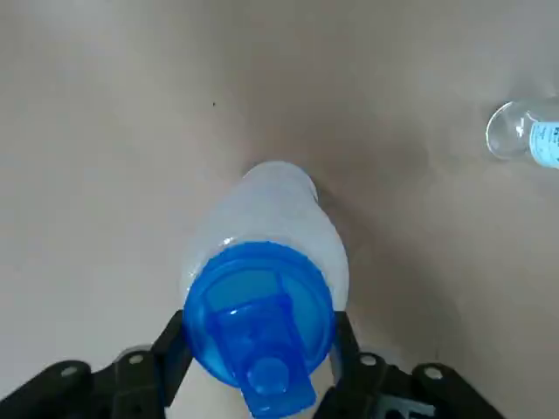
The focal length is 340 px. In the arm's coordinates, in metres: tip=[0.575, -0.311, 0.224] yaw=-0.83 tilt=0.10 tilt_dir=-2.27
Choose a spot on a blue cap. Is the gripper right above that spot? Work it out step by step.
Blue cap: pixel (257, 319)
Where the gripper would land: (263, 324)
Offset right in the image ≈ 0.000 m
Offset up in the image ≈ 0.018 m
Image right, in the arm's axes = (cos(yaw), sin(yaw)) = (cos(-0.83), sin(-0.83)) = (0.675, -0.738)
Image up, in the arm's axes = (-sin(yaw), cos(yaw)) = (0.738, 0.675)
Move = offset right * image right + offset up * image up = 0.000 * (0.675, -0.738) + 0.018 * (0.738, 0.675) = (0.013, 0.012) m
Target = tip + move = (0.575, -0.311) + (0.013, 0.012) = (0.588, -0.299) m
Distance to move = sqrt(0.013^2 + 0.012^2) = 0.018 m
Lined up (within 0.02 m)? 0.018 < 0.02, so yes
